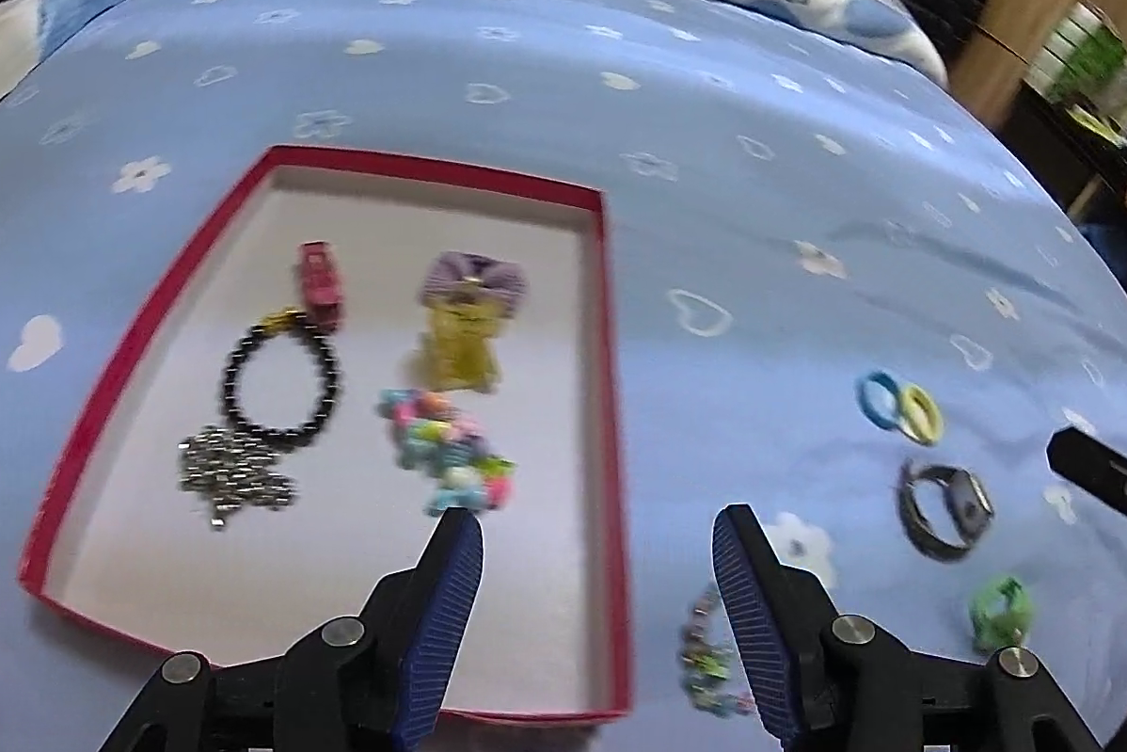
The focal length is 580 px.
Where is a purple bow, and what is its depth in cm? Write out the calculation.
Location: (454, 274)
Opposite edges: (426, 275), (524, 291)
Span in pixels = sqrt((524 - 426)^2 + (291 - 275)^2) = 99 px
Real span: about 5.1 cm
Distance = focal length * real span / span in pixels = 580 * 5.1 / 99 = 29.9 cm
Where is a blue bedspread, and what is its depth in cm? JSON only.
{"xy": [815, 222], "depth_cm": 44.2}
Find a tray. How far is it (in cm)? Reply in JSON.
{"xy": [119, 550], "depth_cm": 15.6}
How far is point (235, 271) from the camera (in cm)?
26.0
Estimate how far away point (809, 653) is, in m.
0.072
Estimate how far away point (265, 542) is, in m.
0.181
